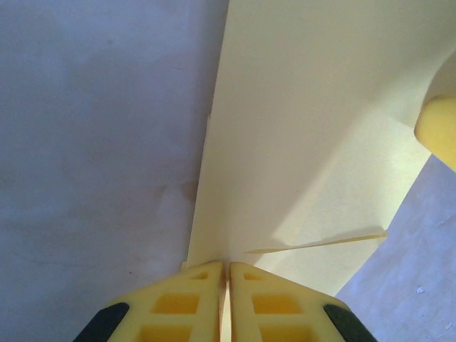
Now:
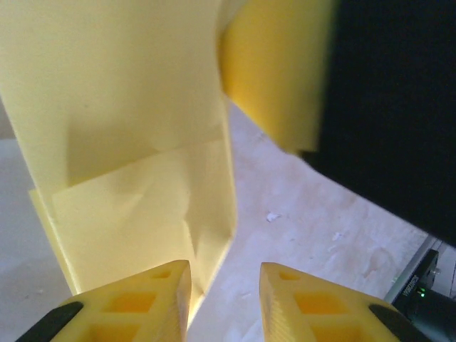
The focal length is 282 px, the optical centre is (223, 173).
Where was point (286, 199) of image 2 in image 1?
[433, 279]
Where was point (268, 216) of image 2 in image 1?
[418, 290]
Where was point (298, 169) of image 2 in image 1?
[449, 258]
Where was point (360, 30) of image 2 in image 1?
out of view
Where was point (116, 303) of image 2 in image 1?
on the gripper
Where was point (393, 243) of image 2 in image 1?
out of view
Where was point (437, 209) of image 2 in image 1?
out of view
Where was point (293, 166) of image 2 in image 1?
[447, 254]
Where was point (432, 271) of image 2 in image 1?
out of view
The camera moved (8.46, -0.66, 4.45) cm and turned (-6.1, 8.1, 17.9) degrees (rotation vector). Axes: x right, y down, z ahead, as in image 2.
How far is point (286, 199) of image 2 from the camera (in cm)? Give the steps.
Match in image 1: (433, 279)
Lens distortion: small
Corrected for the turn = (433, 279) rotated by (6.1, -8.1, -17.9) degrees = (388, 183)
Shift in x = 388 - 286 = 102 px
Pixels from centre = 388 - 223 = 165 px
Depth = (focal length * move right - pixels from centre * move ahead) / shift = (282 * 8.46 - 165 * 4.45) / 102 = (2385.72 - 734.25) / 102 = 1651.47 / 102 = 16.2 cm
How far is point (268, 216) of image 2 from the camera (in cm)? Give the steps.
Match in image 1: (418, 290)
Lens distortion: small
Corrected for the turn = (418, 290) rotated by (6.1, -8.1, -17.9) degrees = (379, 197)
Shift in x = 379 - 268 = 111 px
Pixels from centre = 379 - 223 = 156 px
Depth = (focal length * move right - pixels from centre * move ahead) / shift = (282 * 8.46 - 156 * 4.45) / 111 = (2385.72 - 694.2) / 111 = 1691.52 / 111 = 15.2 cm
